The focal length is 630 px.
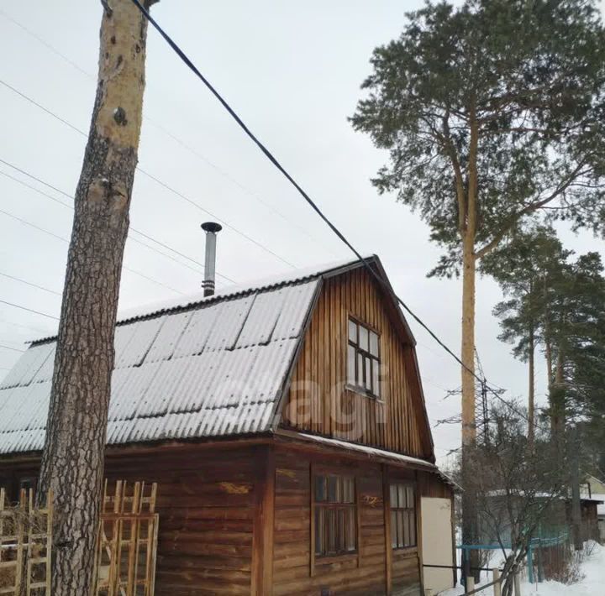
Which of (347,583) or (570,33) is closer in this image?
(347,583)

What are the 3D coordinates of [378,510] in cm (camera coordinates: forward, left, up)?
(1177, -142, -397)

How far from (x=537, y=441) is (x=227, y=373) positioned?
9.42 metres

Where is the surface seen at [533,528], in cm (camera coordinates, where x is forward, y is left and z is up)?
(1082, -395, -395)

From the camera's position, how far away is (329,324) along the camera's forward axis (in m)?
10.8

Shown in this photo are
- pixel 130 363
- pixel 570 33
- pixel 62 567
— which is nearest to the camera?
pixel 62 567

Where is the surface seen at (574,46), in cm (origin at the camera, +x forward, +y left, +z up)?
(1472, -633, 586)

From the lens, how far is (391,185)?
722 inches

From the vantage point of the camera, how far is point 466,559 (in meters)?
15.2

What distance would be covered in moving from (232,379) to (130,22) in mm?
4852

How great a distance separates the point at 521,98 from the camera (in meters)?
15.8

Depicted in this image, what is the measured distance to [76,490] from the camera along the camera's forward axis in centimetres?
560

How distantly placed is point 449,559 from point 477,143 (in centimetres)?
1057

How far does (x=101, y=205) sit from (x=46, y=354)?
841cm

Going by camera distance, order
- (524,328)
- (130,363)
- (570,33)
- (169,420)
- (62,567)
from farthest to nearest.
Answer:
1. (524,328)
2. (570,33)
3. (130,363)
4. (169,420)
5. (62,567)

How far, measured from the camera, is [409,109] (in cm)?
1655

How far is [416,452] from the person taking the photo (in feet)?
45.2

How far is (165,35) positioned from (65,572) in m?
4.77

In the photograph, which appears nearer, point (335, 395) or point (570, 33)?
point (335, 395)

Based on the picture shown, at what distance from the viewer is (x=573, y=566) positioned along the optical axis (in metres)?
19.5

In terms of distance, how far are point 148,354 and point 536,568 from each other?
13.5 meters

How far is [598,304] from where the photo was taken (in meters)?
28.9
